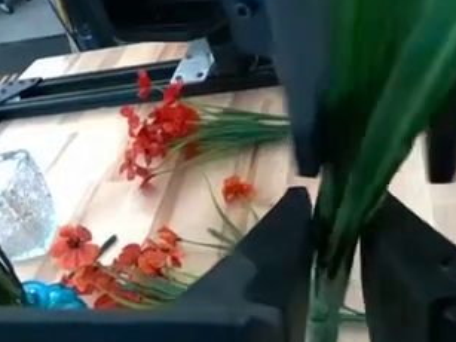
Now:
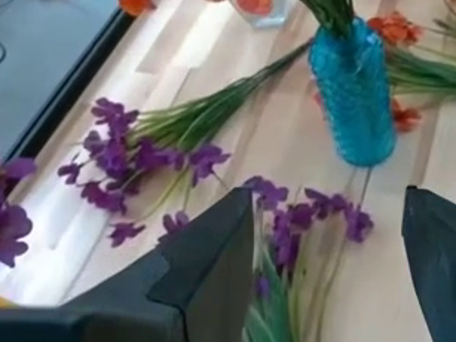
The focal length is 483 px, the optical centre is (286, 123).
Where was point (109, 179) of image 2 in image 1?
out of view
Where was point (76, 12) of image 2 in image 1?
out of view
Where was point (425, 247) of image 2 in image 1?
on the gripper
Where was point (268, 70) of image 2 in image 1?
hidden
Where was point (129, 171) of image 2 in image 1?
out of view
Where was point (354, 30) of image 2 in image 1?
[30, 305]
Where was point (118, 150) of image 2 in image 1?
out of view
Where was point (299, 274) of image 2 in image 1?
out of view
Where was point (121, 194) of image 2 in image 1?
out of view
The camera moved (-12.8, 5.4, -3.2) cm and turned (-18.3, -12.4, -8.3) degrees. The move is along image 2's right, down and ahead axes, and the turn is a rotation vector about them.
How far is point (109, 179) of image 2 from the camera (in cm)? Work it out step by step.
Same point in image 1: out of view, so can't triangulate
Estimated depth: about 46.4 cm
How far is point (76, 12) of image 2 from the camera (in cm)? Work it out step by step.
Same point in image 1: out of view, so can't triangulate
Estimated depth: about 233.3 cm
